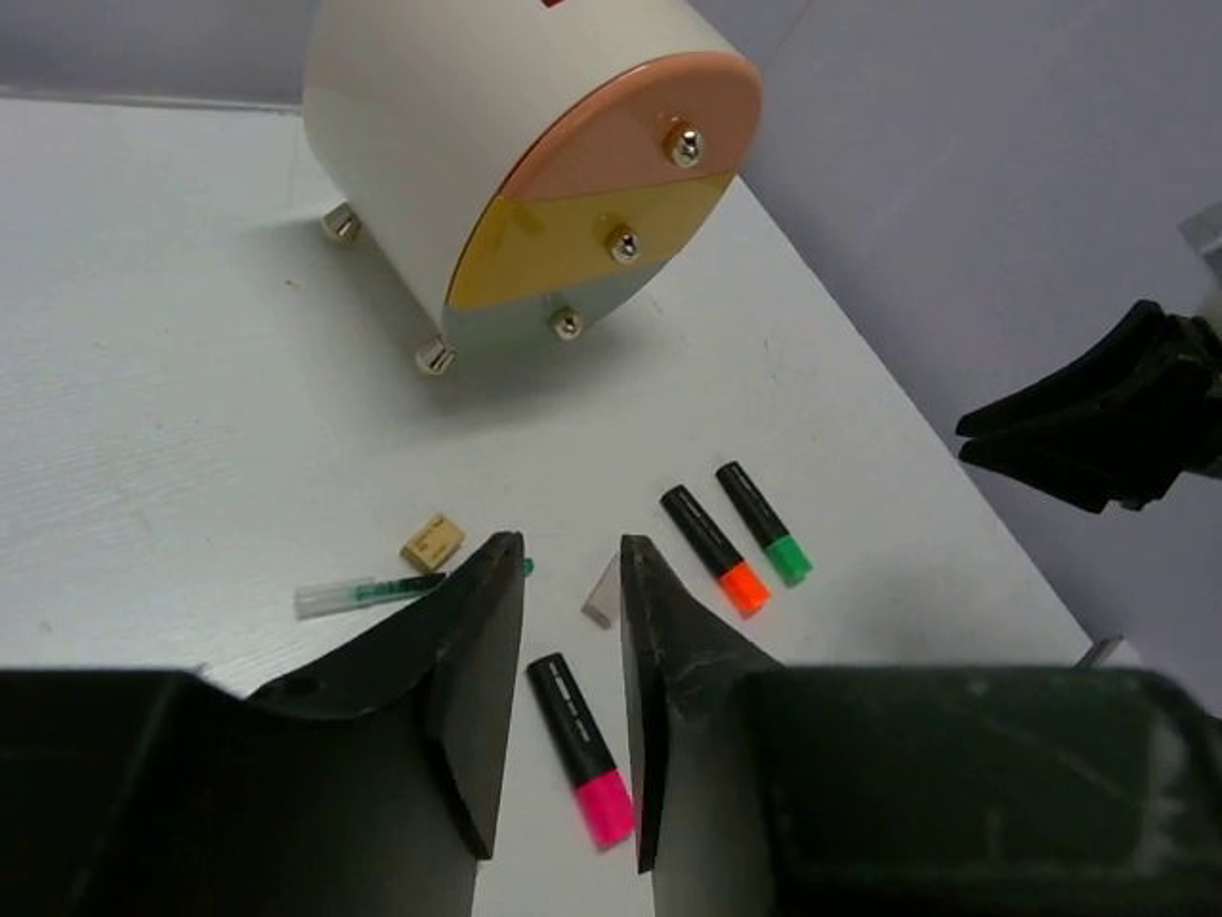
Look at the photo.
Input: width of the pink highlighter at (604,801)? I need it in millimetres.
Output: Somewhere near 25 millimetres.
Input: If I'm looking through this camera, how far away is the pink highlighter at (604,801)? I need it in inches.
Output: It's roughly 16.0 inches from the lens.
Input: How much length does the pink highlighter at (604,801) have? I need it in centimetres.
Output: About 10.7 centimetres.
